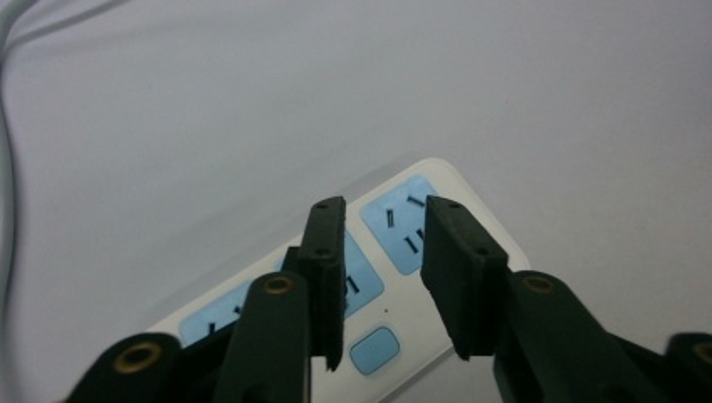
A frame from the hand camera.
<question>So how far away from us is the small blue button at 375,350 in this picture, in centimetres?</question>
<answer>13.9 centimetres</answer>
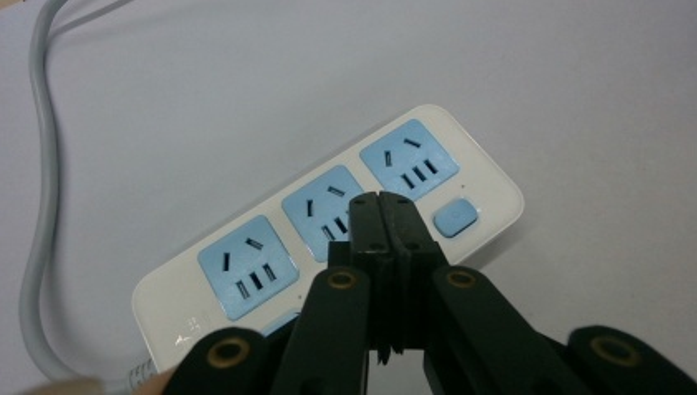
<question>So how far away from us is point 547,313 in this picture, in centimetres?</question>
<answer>16.7 centimetres</answer>
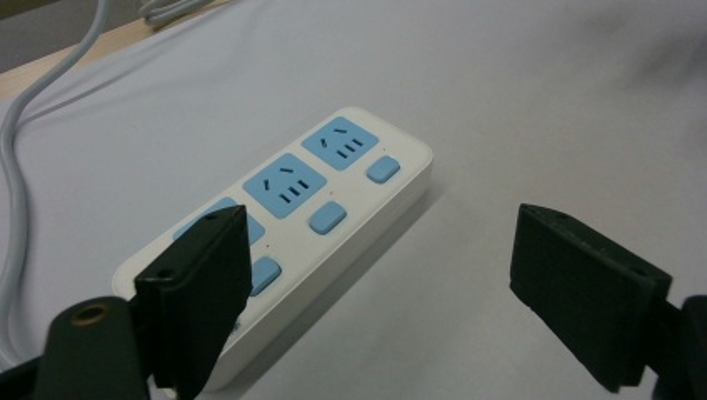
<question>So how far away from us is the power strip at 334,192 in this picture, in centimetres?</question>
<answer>18.9 centimetres</answer>
